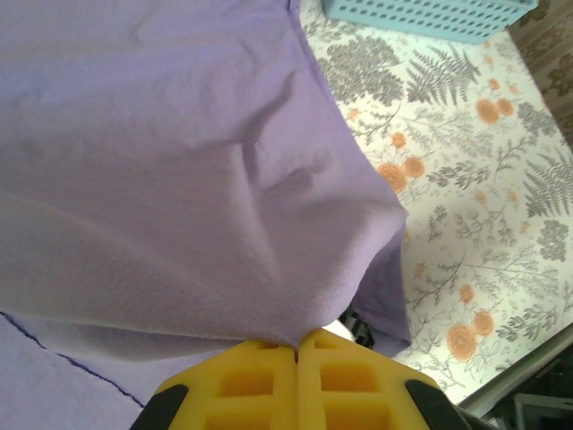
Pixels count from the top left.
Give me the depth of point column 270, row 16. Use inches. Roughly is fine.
17

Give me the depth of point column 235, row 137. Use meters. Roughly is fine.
0.36

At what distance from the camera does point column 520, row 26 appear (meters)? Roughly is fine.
0.61

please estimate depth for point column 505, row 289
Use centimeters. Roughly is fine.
43

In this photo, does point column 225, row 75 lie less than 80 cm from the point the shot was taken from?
Yes.

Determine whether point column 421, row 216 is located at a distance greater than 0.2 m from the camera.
Yes.

